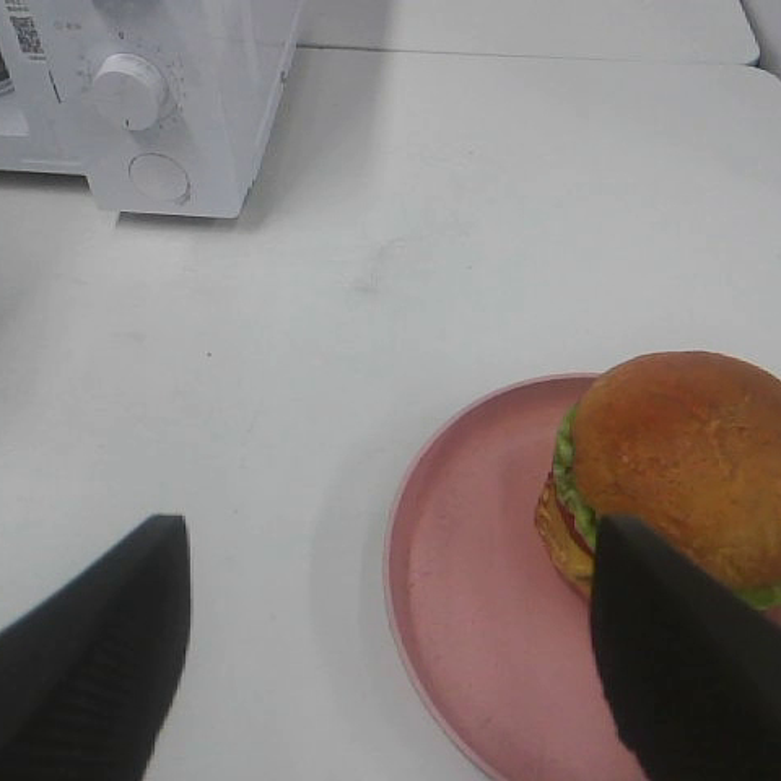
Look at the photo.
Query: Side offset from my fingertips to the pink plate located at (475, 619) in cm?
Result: 3.8 right
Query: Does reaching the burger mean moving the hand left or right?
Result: right
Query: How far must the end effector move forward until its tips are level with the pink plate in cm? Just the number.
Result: 18.4
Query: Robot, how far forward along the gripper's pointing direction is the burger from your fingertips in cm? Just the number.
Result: 15.1
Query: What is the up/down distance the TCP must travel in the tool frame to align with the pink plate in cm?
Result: 15.6 down
